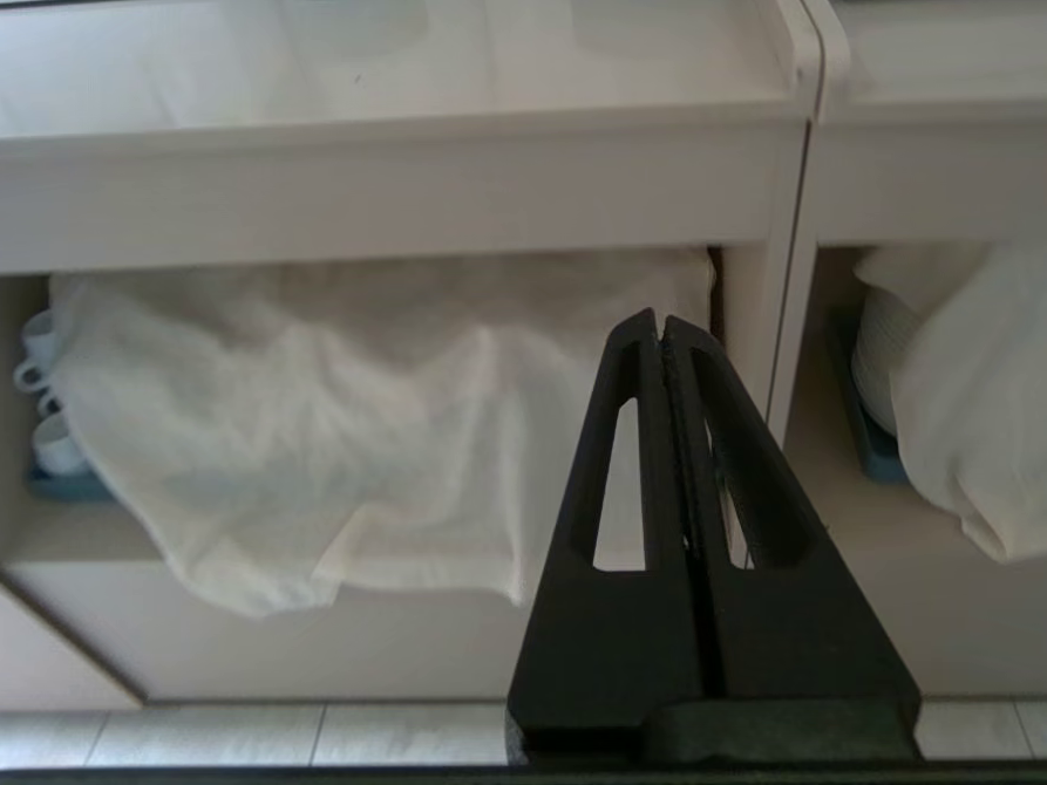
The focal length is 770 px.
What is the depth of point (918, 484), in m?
0.780
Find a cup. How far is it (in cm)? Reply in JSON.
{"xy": [59, 452], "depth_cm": 84.7}
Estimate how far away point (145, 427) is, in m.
0.799
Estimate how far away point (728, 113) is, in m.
0.444
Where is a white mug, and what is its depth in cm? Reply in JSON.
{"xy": [38, 335], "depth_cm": 84.1}
